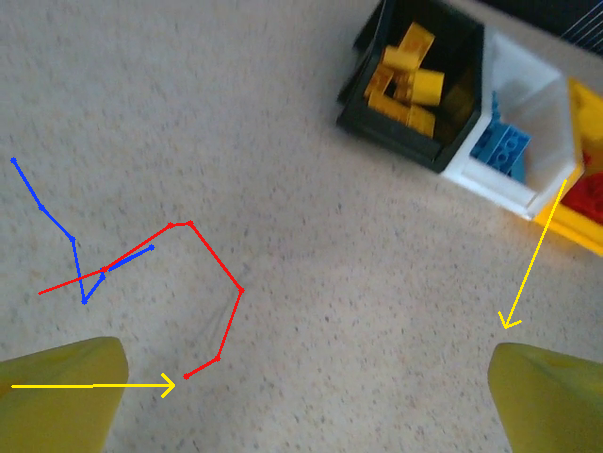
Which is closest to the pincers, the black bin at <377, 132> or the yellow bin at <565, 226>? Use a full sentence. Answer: Of the two candidates, the black bin at <377, 132> and the yellow bin at <565, 226>, the one nearest the TCP is the black bin.
